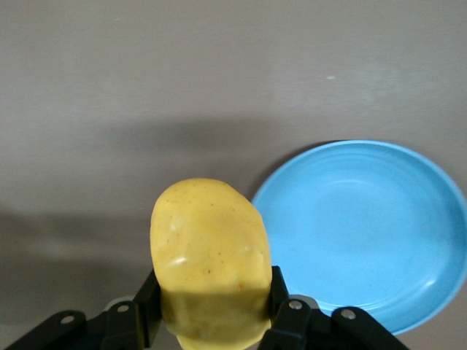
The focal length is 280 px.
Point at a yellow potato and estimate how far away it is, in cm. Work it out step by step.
Location: (209, 248)
Edges: (153, 264), (270, 264)
Apparent size = 270 − 153 = 117 px
Real size ≈ 5.5 cm
Distance = focal length × real size ÷ apparent size = 280 × 5.5 ÷ 117 = 13.2 cm
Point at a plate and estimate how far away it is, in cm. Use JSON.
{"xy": [365, 218], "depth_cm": 26.3}
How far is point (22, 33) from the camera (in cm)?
28.5
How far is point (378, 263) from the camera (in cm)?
27.0
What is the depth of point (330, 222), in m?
0.27
